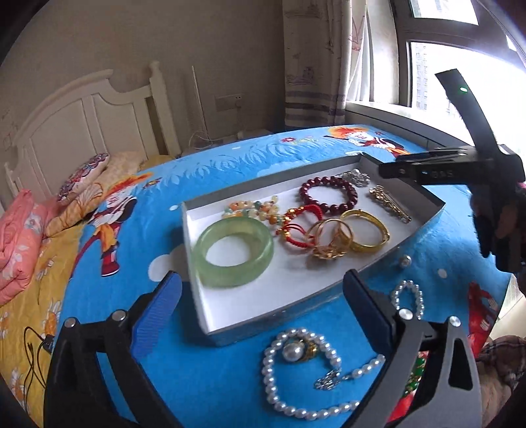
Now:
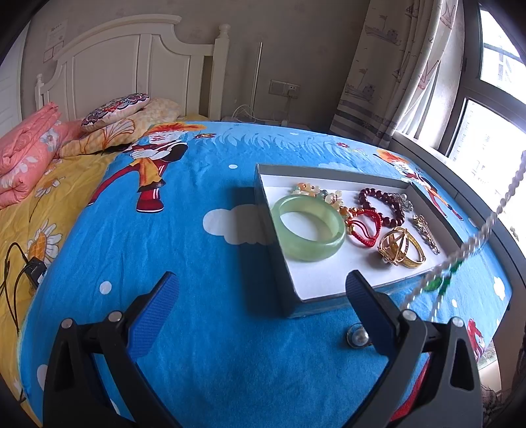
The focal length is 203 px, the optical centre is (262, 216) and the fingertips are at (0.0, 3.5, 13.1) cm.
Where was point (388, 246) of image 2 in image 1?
[336, 238]
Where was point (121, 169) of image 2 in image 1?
[87, 241]
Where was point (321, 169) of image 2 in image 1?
[254, 179]
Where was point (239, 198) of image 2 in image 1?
[177, 239]
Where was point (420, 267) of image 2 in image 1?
[384, 247]
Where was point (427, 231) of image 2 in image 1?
[390, 201]
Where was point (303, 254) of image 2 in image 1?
[229, 281]
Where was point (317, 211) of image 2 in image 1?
[246, 228]
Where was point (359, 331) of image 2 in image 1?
[287, 347]
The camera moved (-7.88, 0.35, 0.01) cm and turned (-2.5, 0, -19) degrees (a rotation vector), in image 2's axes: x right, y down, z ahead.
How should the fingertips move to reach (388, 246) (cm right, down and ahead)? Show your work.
Same point in image 1: (336, 238)
Lens distortion: too large to triangulate
Depth by eye ≈ 19.7 cm
Right of the camera ≈ 14.4 cm
Down from the camera ≈ 3.4 cm
From the fingertips = (right, down, depth) - fingertips = (14.4, 3.4, 19.7) - (0.0, 3.5, 13.1) = (14.4, -0.1, 6.6) cm
Between the fingers? no
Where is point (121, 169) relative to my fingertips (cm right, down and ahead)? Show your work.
Same point in image 1: (87, 241)
Lens distortion: too large to triangulate
Depth by eye ≈ 24.5 cm
Right of the camera ≈ -21.2 cm
Down from the camera ≈ -7.1 cm
From the fingertips = (right, down, depth) - fingertips = (-21.2, -7.1, 24.5) - (0.0, 3.5, 13.1) = (-21.2, -10.6, 11.4) cm
Between the fingers? no
